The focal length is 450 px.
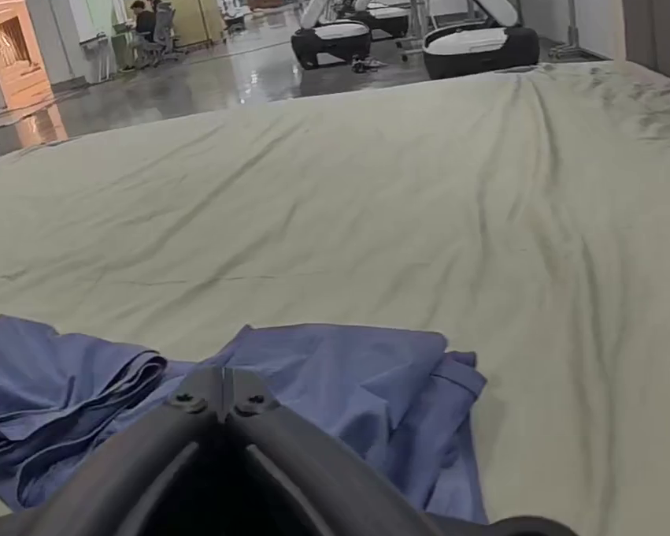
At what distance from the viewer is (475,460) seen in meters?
0.26

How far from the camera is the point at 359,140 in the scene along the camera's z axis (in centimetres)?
77.7

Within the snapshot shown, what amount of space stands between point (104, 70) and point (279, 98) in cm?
515.8

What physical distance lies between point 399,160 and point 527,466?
511mm

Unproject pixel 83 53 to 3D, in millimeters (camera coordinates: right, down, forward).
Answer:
(-4107, -3526, 6004)

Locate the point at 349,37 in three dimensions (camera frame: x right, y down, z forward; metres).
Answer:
(0.204, -2.009, 3.646)

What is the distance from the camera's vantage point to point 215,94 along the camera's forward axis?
3.79 metres

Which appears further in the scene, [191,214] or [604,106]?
[604,106]

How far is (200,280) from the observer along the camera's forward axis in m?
0.47

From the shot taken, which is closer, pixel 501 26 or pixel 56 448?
pixel 56 448

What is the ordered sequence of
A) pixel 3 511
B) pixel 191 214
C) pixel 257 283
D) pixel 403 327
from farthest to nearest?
1. pixel 191 214
2. pixel 257 283
3. pixel 403 327
4. pixel 3 511

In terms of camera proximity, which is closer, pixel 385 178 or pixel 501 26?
pixel 385 178

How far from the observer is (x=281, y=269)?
0.47 metres

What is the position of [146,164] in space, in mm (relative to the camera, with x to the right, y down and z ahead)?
(-379, -206, 830)

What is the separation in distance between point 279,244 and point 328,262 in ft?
0.25

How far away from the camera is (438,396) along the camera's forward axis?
28.6cm

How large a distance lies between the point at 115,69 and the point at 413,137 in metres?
7.79

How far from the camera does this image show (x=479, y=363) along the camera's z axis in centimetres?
34.1

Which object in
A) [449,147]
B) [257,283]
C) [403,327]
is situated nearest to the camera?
[403,327]

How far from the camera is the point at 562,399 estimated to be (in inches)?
11.79

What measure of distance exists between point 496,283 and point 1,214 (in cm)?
85.9

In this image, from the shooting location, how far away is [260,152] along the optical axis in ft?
2.60

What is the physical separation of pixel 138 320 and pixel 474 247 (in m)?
0.35
